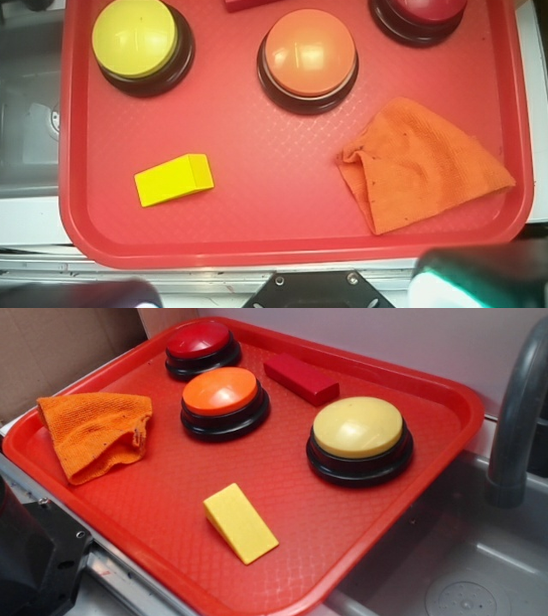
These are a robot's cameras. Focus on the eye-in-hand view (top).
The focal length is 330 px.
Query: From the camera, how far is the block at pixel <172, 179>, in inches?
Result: 10.6
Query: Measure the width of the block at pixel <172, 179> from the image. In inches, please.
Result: 1.2
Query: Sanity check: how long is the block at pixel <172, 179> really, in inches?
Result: 2.5
